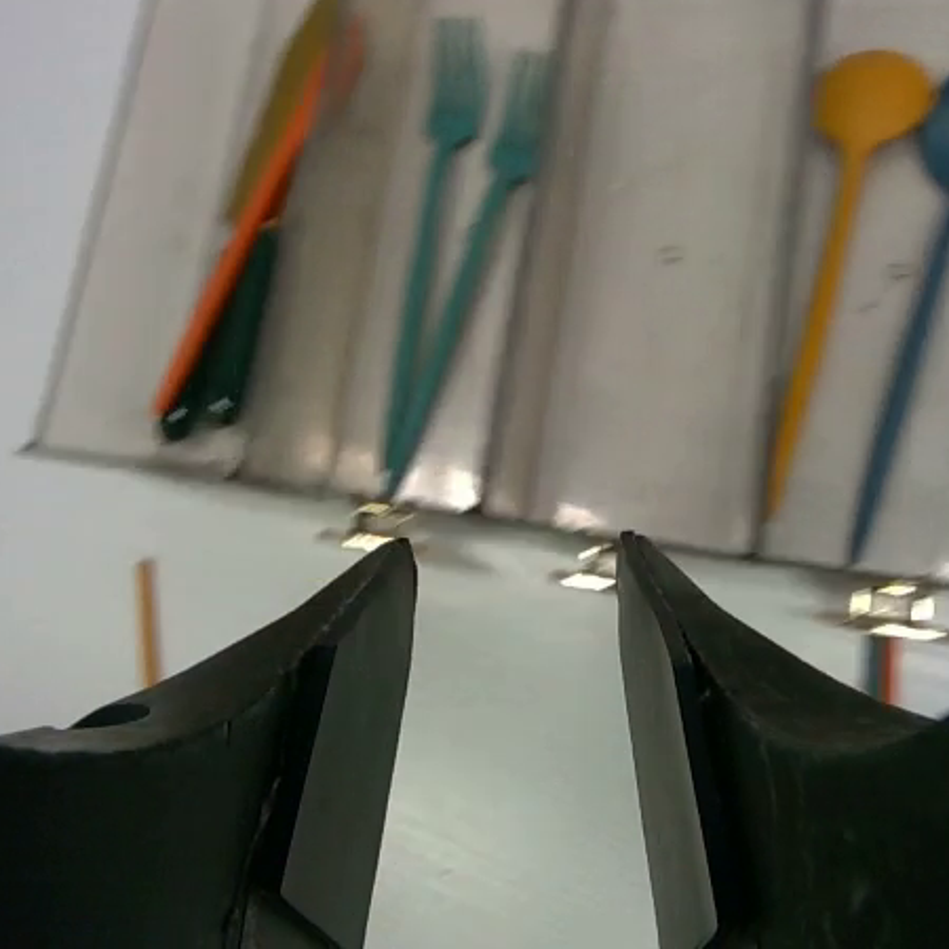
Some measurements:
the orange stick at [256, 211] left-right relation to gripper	Left
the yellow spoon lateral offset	5in to the right
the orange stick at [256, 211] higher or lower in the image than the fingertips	Higher
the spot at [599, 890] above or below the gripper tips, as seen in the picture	Below
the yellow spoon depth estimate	11in
